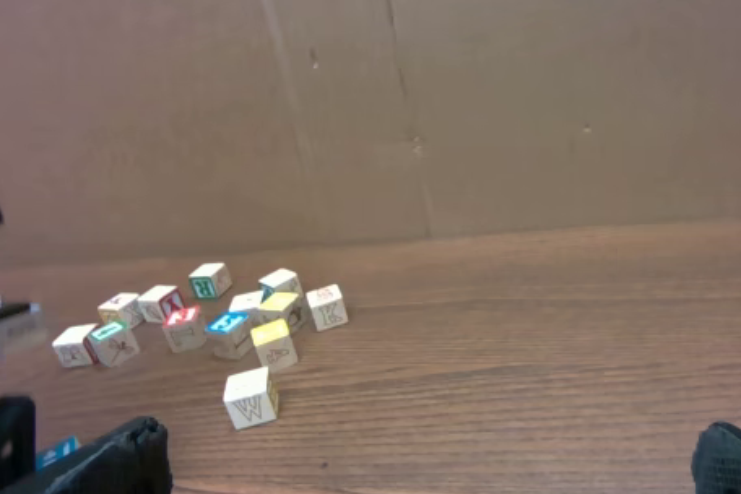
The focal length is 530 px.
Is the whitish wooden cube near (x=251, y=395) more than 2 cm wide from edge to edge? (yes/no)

Yes.

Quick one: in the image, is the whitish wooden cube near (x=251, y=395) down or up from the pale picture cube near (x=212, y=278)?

down

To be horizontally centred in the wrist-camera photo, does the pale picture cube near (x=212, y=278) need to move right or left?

right

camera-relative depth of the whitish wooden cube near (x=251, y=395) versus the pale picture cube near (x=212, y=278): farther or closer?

closer

